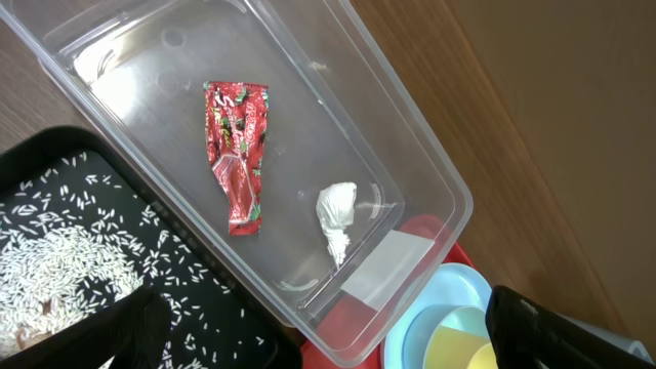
- the surface at [598, 129] depth (from camera): 42 cm
- Euclidean distance the surface at [383, 258] to the surface at [87, 283]: 25 cm
- the surface at [619, 114] observed depth: 39 cm
- the surface at [50, 231] → the surface at [157, 129] length: 11 cm
- range to the surface at [326, 48]: 31 cm
- the surface at [50, 231] depth value: 24 cm
- closest between the surface at [383, 258] and the surface at [87, 283]: the surface at [87, 283]
